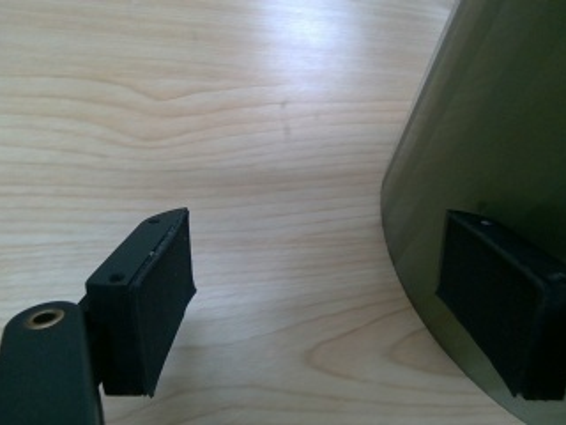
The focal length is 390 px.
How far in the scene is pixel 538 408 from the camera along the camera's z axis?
99 millimetres

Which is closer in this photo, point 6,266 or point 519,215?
point 519,215

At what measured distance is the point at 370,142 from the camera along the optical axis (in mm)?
179

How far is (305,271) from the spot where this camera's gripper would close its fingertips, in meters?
0.031

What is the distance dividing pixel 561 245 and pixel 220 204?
0.360 feet

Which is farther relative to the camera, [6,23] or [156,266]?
[6,23]

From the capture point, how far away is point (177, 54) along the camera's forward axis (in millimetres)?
192

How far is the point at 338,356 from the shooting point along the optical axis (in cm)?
12.7

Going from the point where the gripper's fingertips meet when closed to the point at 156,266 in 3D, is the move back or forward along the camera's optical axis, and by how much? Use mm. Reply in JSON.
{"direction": "back", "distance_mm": 36}

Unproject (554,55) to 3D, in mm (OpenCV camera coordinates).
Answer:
(48, -27, 67)

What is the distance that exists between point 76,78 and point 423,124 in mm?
153

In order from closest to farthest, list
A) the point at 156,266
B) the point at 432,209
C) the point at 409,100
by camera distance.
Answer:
the point at 156,266
the point at 432,209
the point at 409,100

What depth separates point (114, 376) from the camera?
0.070 metres

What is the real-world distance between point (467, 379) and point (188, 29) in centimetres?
20.6

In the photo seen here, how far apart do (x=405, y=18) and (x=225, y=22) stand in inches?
4.56

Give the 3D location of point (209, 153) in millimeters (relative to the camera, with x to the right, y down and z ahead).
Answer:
(-31, -25, 162)

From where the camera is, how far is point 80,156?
152mm

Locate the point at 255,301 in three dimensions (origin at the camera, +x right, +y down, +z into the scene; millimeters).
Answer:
(-9, 31, 133)

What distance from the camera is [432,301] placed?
0.119m

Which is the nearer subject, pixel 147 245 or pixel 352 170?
pixel 147 245

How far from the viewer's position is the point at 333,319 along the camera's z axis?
13.4 centimetres

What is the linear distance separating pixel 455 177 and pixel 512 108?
0.022 m

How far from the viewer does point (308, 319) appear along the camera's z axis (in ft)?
0.435

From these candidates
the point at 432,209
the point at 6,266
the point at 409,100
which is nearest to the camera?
the point at 432,209

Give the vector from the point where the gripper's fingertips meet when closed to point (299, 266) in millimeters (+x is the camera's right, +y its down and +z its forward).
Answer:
(-3, 12, 29)

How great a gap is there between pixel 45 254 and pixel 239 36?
0.146 m

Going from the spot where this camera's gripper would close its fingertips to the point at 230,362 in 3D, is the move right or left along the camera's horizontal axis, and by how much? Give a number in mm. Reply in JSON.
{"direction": "left", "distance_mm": 26}
